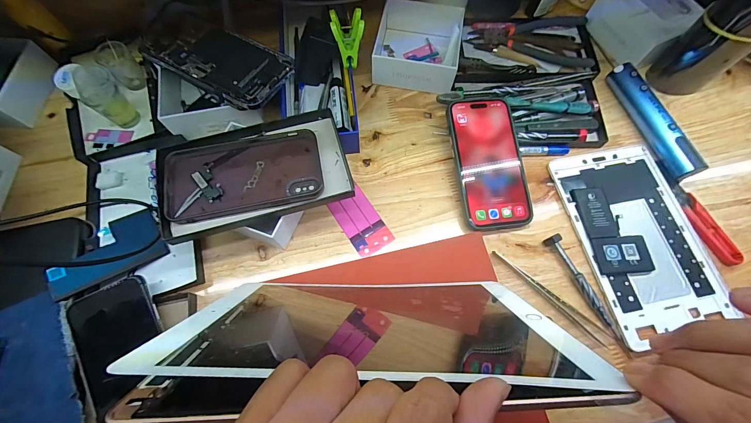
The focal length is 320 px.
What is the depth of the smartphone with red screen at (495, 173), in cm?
35.2
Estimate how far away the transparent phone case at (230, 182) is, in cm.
31.1
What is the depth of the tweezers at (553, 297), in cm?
31.7
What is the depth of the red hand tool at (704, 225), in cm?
34.9
